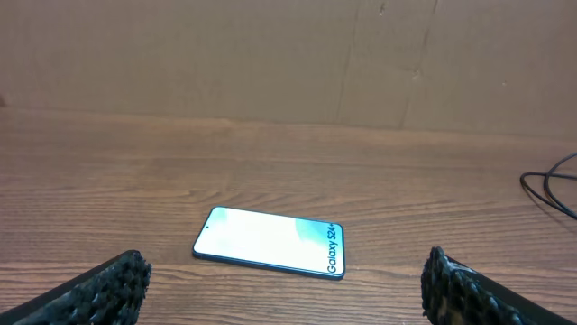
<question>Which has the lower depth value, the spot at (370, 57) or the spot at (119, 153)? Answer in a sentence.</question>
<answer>Checking the spot at (370, 57) against the spot at (119, 153), the one with less depth is the spot at (119, 153).</answer>
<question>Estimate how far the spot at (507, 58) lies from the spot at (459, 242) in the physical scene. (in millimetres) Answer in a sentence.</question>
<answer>A straight line from the spot at (459, 242) to the spot at (507, 58) would be 451 mm long.</answer>
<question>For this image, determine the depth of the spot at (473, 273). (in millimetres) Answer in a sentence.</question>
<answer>The depth of the spot at (473, 273) is 77 mm.</answer>
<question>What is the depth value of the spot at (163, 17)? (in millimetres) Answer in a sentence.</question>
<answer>The distance from the camera to the spot at (163, 17) is 520 mm.</answer>
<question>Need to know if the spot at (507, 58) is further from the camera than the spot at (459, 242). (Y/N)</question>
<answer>Y</answer>
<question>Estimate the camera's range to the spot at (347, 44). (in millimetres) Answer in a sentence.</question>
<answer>The spot at (347, 44) lies at roughly 559 mm from the camera.</answer>
